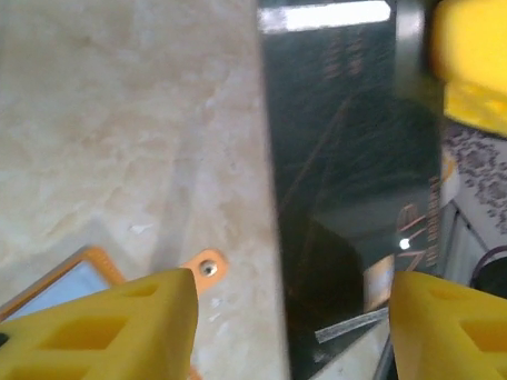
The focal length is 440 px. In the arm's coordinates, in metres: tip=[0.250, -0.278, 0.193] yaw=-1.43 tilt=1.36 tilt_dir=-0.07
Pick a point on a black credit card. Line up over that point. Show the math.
Black credit card: pixel (347, 141)
Spot straight below the gripper: (293, 292)
Offset right in the picture ≈ -0.008 m, ignoring height (the point only appears right of the landing spot because of the viewpoint)
Offset up in the picture ≈ 0.021 m
Picture right, in the arm's axes = (cos(yaw), sin(yaw)) = (cos(-1.43), sin(-1.43)) = (0.140, -0.990)
Picture up, in the arm's axes = (-sin(yaw), cos(yaw)) = (0.990, 0.140)
Move = offset right × picture right + offset up × picture up = -0.008 × (0.140, -0.990) + 0.021 × (0.990, 0.140) = (0.020, 0.011) m
Goal = tip + move = (0.250, -0.278) + (0.020, 0.011) = (0.270, -0.267) m
Distance to move = √(0.020² + 0.011²) = 0.023 m
Lined up before the move (within 0.02 m)? 0.023 ≥ 0.02, so no
